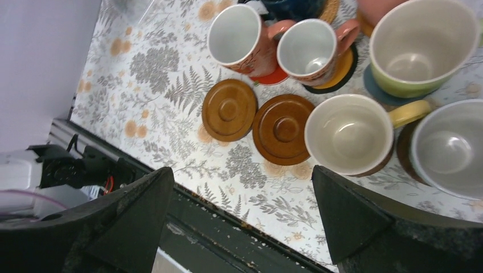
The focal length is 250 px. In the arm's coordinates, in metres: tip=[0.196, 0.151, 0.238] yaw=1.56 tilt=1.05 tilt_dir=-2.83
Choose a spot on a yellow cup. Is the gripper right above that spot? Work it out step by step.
Yellow cup: at (351, 125)
Spot straight below the gripper: (323, 164)
Gap right in the picture ≈ 0.039 m
Gap up in the picture ≈ 0.053 m
Picture right, in the arm's axes = (cos(yaw), sin(yaw)) = (cos(1.56), sin(1.56)) = (0.011, 1.000)
Picture up, in the arm's axes = (-sin(yaw), cos(yaw)) = (-1.000, 0.011)
Move = gap right × picture right + gap up × picture up = 0.039 × (0.011, 1.000) + 0.053 × (-1.000, 0.011) = (-0.053, 0.040) m
Goal = tip + move = (0.196, 0.151) + (-0.053, 0.040) = (0.143, 0.191) m
Distance to move = √((-0.053)² + 0.040²) = 0.066 m
Lined up (within 0.02 m)? 0.066 ≥ 0.02, so no
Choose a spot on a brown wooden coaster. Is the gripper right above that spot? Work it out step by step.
Brown wooden coaster: at (228, 110)
Spot straight below the gripper: (323, 164)
Gap right in the picture ≈ -0.156 m
Gap up in the picture ≈ 0.093 m
Picture right, in the arm's axes = (cos(yaw), sin(yaw)) = (cos(1.56), sin(1.56)) = (0.011, 1.000)
Picture up, in the arm's axes = (-sin(yaw), cos(yaw)) = (-1.000, 0.011)
Move = gap right × picture right + gap up × picture up = -0.156 × (0.011, 1.000) + 0.093 × (-1.000, 0.011) = (-0.095, -0.155) m
Goal = tip + move = (0.196, 0.151) + (-0.095, -0.155) = (0.101, -0.004) m
Distance to move = √((-0.095)² + (-0.155)²) = 0.182 m
Lined up (within 0.02 m)? 0.182 ≥ 0.02, so no
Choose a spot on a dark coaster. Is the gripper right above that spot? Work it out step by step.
Dark coaster: at (346, 65)
Spot straight below the gripper: (323, 164)
Gap right in the picture ≈ 0.037 m
Gap up in the picture ≈ 0.138 m
Picture right, in the arm's axes = (cos(yaw), sin(yaw)) = (cos(1.56), sin(1.56)) = (0.011, 1.000)
Picture up, in the arm's axes = (-sin(yaw), cos(yaw)) = (-1.000, 0.011)
Move = gap right × picture right + gap up × picture up = 0.037 × (0.011, 1.000) + 0.138 × (-1.000, 0.011) = (-0.138, 0.039) m
Goal = tip + move = (0.196, 0.151) + (-0.138, 0.039) = (0.058, 0.190) m
Distance to move = √((-0.138)² + 0.039²) = 0.143 m
Lined up (within 0.02 m)? 0.143 ≥ 0.02, so no
